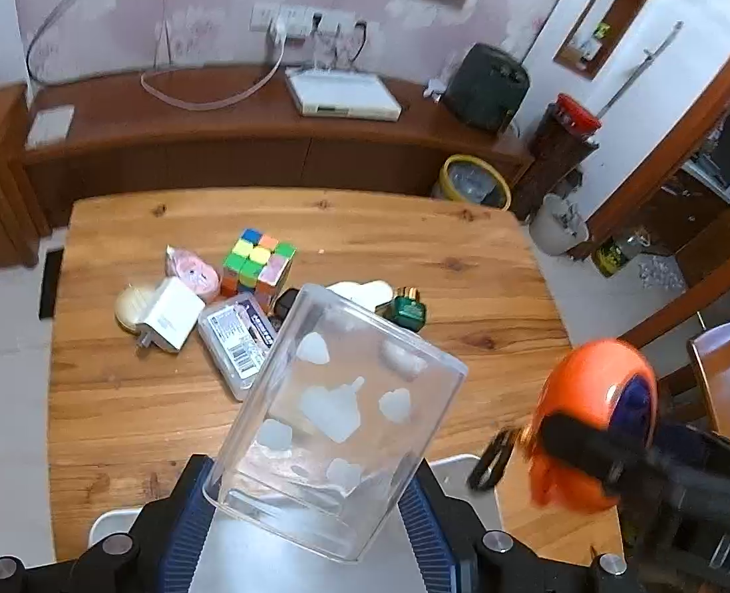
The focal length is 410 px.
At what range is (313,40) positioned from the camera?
124.0 centimetres

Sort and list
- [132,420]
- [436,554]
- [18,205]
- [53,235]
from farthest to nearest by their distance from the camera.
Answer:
[53,235], [18,205], [132,420], [436,554]

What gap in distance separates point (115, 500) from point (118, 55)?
1.376m

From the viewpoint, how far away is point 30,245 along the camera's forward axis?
94.5cm

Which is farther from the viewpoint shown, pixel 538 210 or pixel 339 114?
pixel 538 210

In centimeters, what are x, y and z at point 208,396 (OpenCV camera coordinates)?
(-15.3, 9.7, 37.1)

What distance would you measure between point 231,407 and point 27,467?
0.854m

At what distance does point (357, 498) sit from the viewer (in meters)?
0.093

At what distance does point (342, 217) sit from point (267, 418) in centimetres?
47.8

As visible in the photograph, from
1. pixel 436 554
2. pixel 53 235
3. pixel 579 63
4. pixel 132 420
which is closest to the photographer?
pixel 436 554

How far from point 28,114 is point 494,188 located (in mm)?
1539

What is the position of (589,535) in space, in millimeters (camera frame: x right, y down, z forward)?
(327, 306, 432)

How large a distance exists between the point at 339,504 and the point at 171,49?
147.6cm

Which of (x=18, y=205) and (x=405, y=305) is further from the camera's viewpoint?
(x=18, y=205)

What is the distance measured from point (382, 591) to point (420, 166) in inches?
52.83

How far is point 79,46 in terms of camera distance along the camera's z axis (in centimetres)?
91.0

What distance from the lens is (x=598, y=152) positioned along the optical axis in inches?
62.39

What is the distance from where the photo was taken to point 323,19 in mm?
1171

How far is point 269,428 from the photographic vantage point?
0.308 ft

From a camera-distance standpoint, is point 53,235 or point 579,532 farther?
point 53,235

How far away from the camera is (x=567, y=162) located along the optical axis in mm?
1500

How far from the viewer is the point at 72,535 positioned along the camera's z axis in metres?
0.252

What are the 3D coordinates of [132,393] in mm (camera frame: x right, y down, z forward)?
(-227, 91, 345)
